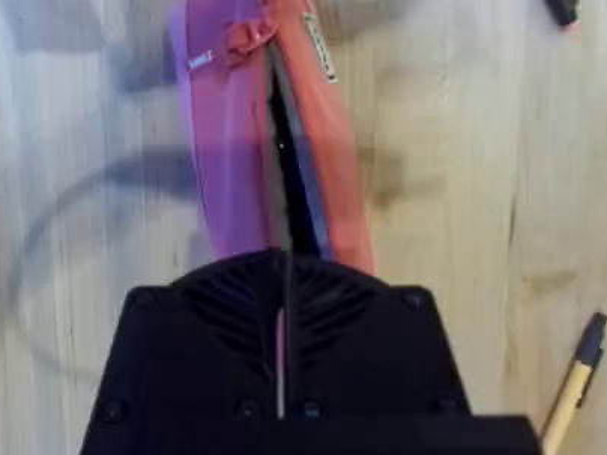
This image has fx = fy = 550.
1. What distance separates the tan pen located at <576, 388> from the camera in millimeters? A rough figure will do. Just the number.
370
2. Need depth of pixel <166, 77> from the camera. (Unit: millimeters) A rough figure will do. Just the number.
309
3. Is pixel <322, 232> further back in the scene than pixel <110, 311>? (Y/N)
N
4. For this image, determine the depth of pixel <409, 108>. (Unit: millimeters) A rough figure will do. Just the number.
332
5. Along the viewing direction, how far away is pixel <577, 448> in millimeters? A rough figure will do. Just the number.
389
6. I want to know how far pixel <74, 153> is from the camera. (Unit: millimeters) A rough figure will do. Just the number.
309
